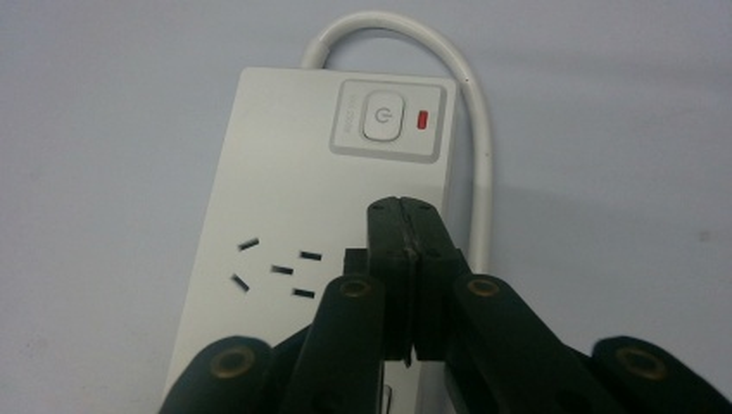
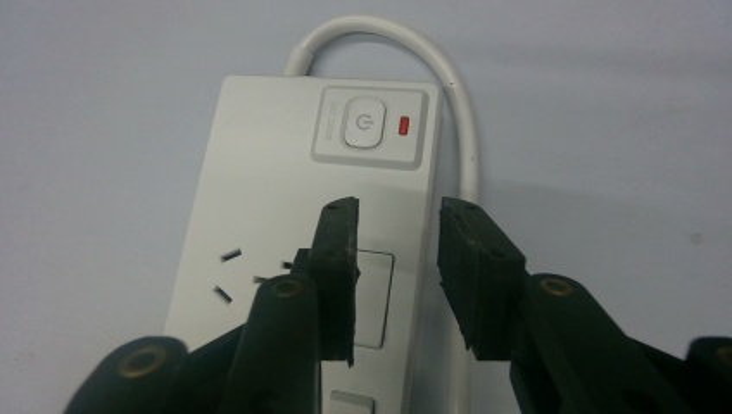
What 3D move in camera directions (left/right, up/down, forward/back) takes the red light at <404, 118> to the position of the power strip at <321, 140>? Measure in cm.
3 cm left / 1 cm down / 0 cm forward

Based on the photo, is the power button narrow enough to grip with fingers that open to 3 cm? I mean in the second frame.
yes

